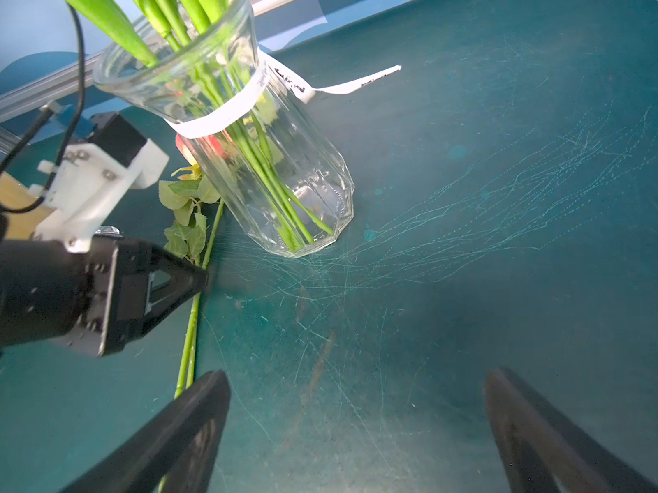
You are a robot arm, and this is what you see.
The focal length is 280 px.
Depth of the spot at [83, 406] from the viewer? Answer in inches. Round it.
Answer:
12 inches.
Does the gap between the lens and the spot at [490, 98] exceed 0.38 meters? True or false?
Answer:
False.
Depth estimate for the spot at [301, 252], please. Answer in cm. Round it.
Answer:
27 centimeters.
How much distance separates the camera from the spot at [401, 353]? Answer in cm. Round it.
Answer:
21 centimeters.
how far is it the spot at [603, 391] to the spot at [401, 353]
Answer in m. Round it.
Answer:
0.12 meters.
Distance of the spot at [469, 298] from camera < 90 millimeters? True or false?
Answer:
False.
